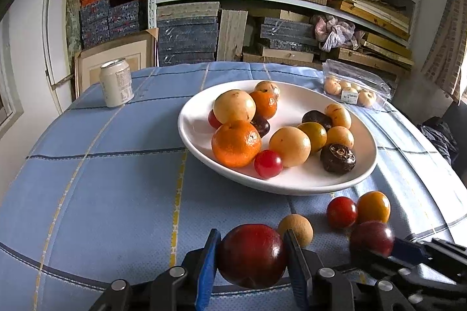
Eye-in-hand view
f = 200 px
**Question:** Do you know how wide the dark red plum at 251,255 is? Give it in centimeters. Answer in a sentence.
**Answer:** The dark red plum at 251,255 measures 3.6 cm across.

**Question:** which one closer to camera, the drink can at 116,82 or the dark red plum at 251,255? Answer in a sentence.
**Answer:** Of the drink can at 116,82 and the dark red plum at 251,255, the lower depth value goes to the dark red plum.

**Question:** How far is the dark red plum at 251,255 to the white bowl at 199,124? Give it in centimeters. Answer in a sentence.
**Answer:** The real-world distance between the dark red plum at 251,255 and the white bowl at 199,124 is approximately 19.6 cm.

